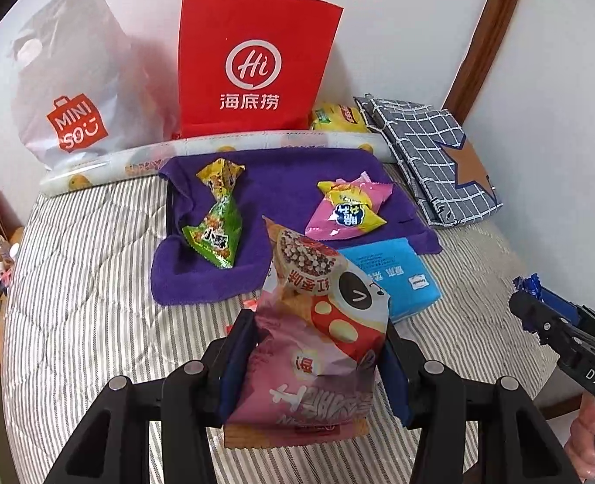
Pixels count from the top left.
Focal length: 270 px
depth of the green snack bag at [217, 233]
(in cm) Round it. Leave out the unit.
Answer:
28
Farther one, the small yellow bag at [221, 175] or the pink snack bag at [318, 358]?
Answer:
small yellow bag
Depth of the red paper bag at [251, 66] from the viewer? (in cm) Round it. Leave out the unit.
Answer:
34
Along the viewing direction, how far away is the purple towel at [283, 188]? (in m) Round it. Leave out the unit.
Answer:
0.39
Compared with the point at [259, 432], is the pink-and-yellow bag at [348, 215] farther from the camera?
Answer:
yes
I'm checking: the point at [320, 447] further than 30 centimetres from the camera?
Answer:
no
